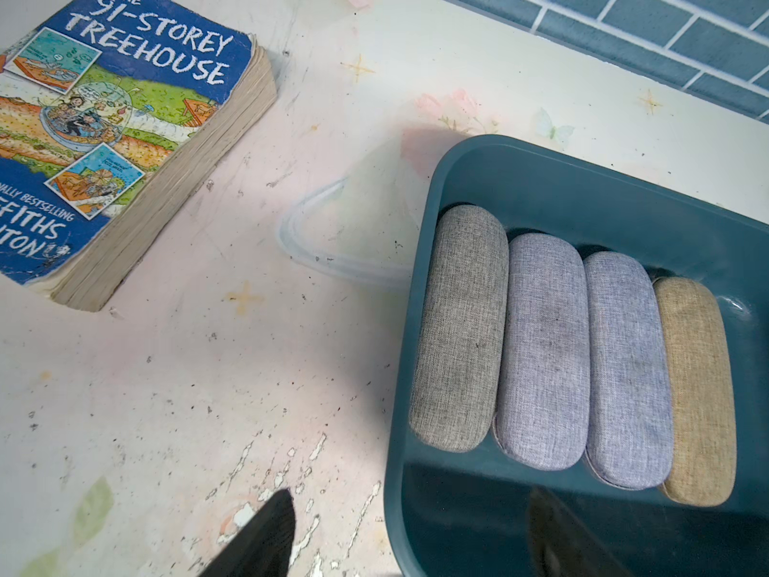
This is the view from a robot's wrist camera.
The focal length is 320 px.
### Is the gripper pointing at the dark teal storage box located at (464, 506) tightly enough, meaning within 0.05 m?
no

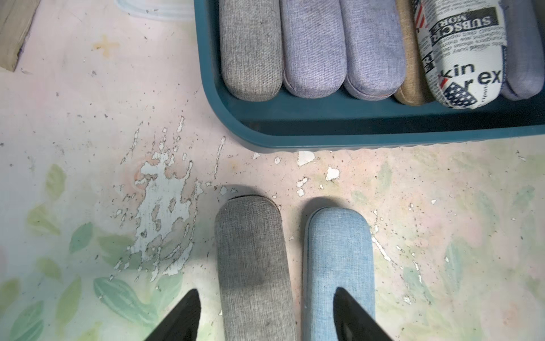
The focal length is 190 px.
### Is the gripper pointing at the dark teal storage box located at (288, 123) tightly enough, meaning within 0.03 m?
no

